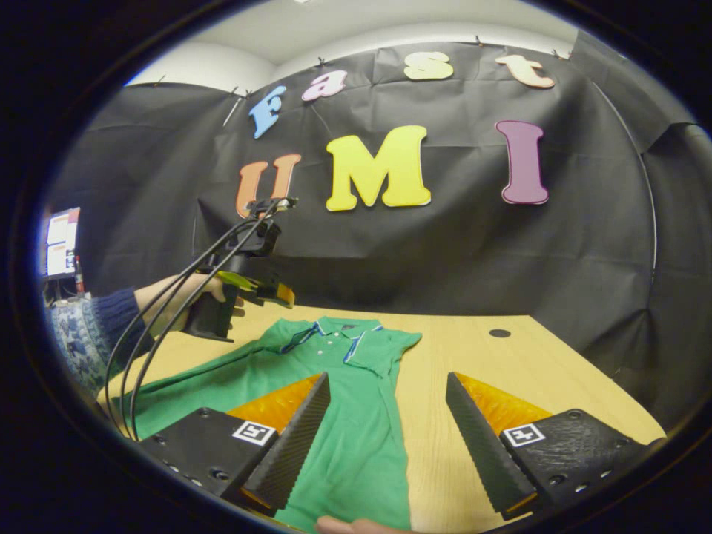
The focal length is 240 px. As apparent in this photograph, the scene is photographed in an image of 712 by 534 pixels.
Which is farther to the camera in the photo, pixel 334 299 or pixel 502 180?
pixel 334 299

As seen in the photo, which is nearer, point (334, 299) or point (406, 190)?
point (406, 190)

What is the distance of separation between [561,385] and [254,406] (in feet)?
1.43

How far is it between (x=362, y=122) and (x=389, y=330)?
771 millimetres

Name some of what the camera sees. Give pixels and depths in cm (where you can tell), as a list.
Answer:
- shirt (359, 430): 23.3 cm
- monitor (62, 245)
- patterned sleeve (88, 337)

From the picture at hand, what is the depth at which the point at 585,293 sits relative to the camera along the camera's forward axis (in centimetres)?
43.1

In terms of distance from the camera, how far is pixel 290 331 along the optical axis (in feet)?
1.75

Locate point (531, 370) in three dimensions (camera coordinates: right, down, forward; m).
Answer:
(0.306, 0.212, 0.301)

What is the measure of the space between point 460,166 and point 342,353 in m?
0.62

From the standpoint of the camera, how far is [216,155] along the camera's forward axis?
0.97 metres

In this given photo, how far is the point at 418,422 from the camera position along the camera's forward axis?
24.2cm

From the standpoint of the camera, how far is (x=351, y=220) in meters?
0.73

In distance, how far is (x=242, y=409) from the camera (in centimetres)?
9.0

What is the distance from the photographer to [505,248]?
563mm

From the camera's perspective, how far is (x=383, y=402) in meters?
0.29

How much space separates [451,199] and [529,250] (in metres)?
0.28

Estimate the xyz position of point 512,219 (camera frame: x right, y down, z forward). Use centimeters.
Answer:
(42.1, -15.5, 53.9)

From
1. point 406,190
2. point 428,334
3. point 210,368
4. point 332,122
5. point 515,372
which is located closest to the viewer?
point 515,372
